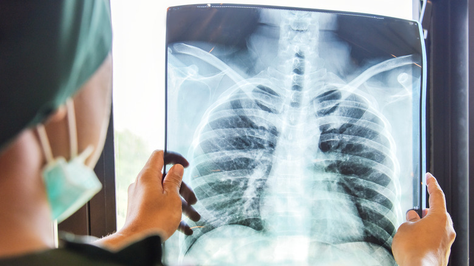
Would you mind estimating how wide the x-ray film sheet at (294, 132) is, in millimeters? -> Somewhere near 347 mm.
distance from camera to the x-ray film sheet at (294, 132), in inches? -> Maybe 20.0 in.
